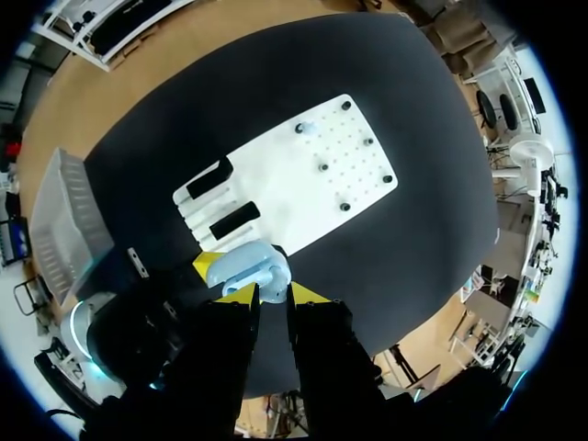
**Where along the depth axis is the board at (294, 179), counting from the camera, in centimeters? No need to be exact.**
25cm.

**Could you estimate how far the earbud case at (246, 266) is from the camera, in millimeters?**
124mm.

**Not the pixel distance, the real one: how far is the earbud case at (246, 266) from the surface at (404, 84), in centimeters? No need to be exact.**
39cm.

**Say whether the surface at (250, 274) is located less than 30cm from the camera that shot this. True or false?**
True.

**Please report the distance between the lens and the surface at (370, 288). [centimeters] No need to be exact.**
28cm.

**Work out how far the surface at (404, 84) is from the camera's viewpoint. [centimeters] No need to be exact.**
24cm.

